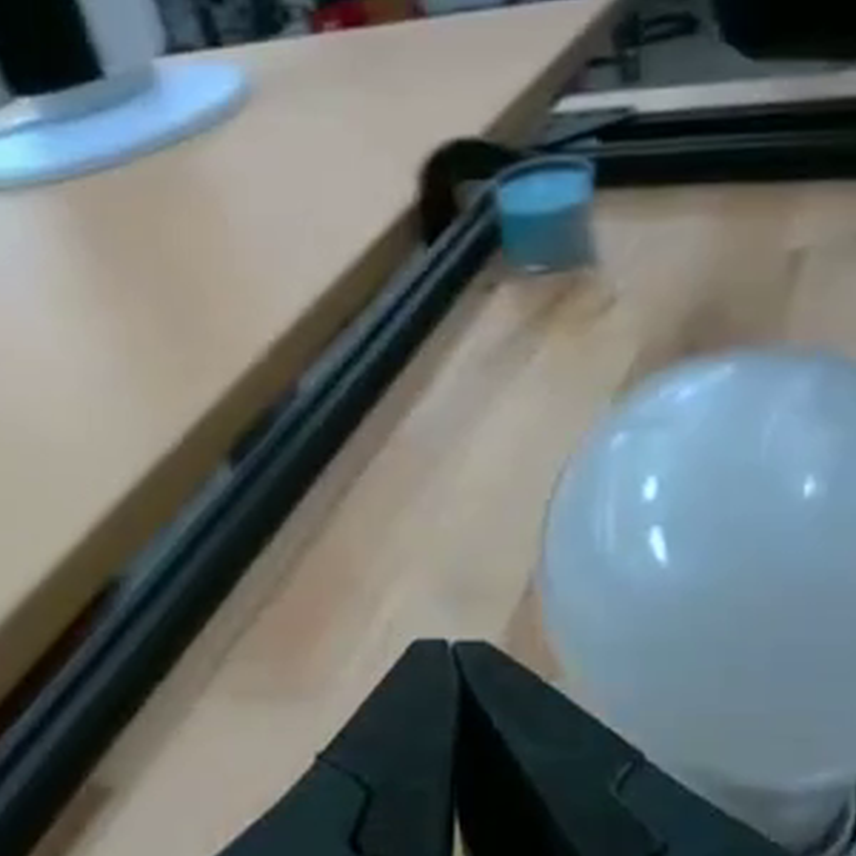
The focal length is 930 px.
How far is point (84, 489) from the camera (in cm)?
40.3
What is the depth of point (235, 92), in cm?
88.0
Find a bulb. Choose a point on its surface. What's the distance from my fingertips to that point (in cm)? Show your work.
Where the fingertips would meet: pixel (453, 681), depth ≈ 11.0 cm
Bulb: pixel (780, 597), depth ≈ 10.0 cm
Ahead = object depth − fingertip depth = 10.0 − 11.0 = -1.0 cm
Right of the fingertips ≈ 3.5 cm
Down from the fingertips ≈ -1.1 cm
Total distance = √(ahead² + right² + down²) = √((-1.0)² + 3.5² + (-1.1)²) = 3.8 cm
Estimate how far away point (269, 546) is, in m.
0.354
